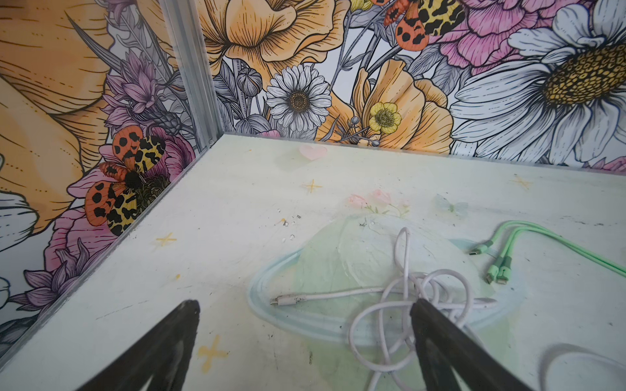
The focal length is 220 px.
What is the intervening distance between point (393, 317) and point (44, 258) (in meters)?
0.359

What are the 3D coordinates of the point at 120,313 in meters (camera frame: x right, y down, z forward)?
(-0.172, 0.098, 0.193)

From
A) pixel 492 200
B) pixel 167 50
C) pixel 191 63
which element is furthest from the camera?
pixel 191 63

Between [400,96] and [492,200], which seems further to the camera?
[400,96]

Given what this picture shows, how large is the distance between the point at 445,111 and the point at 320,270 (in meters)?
0.357

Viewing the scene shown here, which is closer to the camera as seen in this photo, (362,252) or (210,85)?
(362,252)

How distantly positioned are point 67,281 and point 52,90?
0.199m

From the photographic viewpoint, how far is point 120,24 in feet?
0.882

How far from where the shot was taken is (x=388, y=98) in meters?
0.401

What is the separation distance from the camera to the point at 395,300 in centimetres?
21.2

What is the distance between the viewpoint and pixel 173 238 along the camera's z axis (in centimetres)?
25.3

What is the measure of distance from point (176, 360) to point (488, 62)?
48.8cm

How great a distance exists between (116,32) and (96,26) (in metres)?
0.024

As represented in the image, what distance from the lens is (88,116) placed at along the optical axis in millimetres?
247

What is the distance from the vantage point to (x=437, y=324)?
0.270 ft

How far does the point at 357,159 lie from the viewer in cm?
39.0

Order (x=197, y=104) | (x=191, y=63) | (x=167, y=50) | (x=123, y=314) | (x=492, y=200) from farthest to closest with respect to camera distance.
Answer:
(x=197, y=104) > (x=191, y=63) > (x=167, y=50) > (x=492, y=200) > (x=123, y=314)

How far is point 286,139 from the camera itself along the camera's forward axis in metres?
0.482

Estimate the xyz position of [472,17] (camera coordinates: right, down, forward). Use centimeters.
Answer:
(22.9, -24.0, 31.7)

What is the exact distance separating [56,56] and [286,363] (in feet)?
1.167

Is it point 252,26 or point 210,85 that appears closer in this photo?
point 252,26

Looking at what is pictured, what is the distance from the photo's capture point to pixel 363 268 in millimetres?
236

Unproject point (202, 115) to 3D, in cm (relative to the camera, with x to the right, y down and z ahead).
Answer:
(-22.8, -15.5, 44.2)
